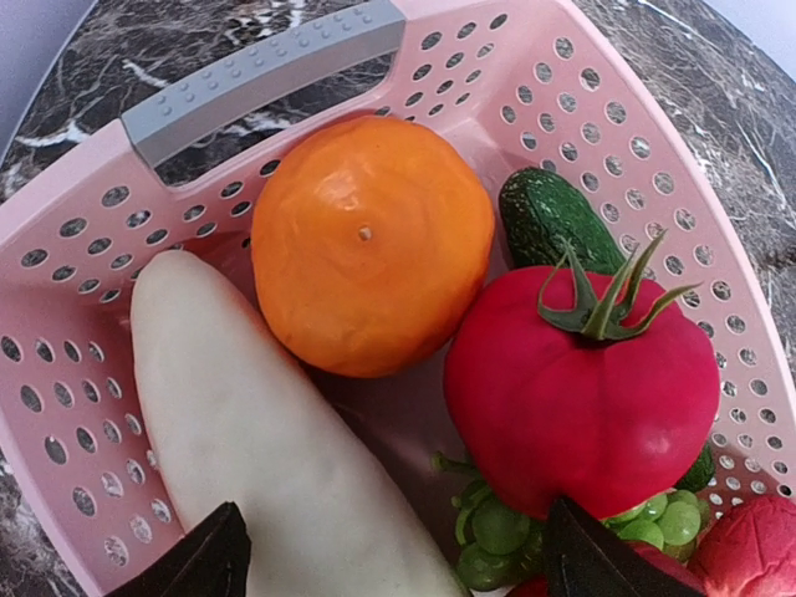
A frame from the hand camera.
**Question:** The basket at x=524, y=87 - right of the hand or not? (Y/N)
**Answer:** Y

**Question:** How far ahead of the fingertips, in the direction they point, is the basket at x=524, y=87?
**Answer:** 4.4 in

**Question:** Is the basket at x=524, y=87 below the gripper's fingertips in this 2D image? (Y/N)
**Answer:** N

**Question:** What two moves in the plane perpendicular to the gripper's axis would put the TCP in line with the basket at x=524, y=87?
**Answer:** right 2.1 in; up 4.1 in

